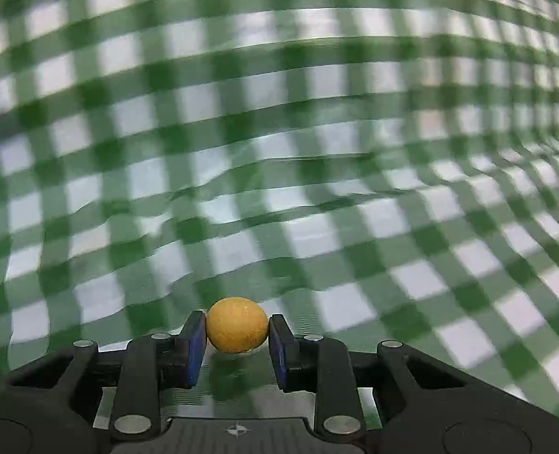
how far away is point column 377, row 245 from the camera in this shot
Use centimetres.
25.0 centimetres.
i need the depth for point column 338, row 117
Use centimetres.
31.8 centimetres.
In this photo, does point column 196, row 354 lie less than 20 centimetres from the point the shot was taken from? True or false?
True.
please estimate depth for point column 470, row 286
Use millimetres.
222 millimetres.
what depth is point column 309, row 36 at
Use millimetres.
286 millimetres.
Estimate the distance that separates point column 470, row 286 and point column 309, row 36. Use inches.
9.6 inches.
